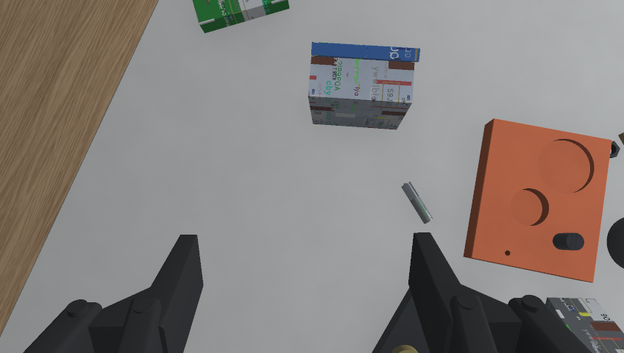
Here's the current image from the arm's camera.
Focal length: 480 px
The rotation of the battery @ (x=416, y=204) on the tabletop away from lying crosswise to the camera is 59°.
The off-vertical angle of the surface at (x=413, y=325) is 90°.
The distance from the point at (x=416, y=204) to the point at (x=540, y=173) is 12 cm.
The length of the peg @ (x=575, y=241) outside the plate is 3 cm.
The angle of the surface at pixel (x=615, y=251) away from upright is 6°.
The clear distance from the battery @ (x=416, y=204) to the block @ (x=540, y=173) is 4 cm.
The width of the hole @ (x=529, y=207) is 4 cm.
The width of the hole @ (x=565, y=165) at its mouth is 5 cm.
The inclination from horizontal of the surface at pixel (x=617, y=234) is 85°.
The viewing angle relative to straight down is 8°.
